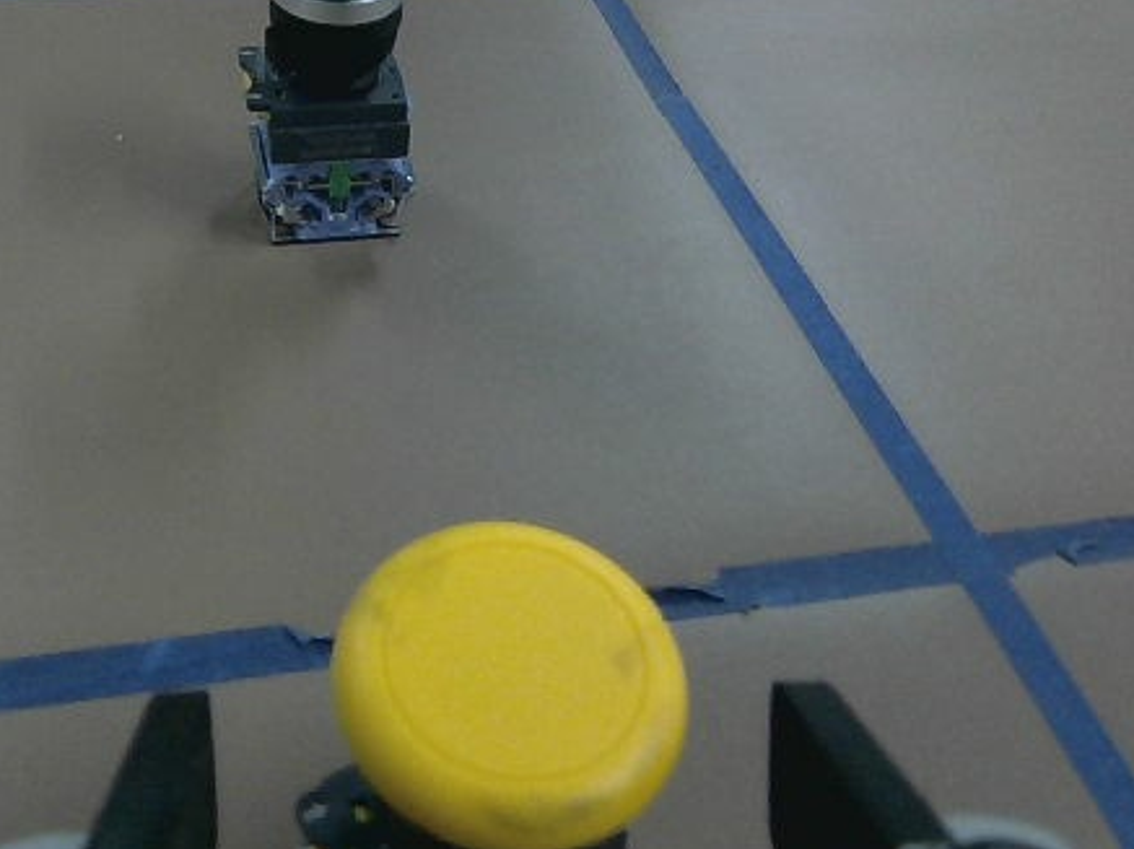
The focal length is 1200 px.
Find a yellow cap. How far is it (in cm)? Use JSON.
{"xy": [509, 678], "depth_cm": 12.8}
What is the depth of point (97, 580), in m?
0.223
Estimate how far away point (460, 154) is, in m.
0.326
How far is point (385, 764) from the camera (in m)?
0.122
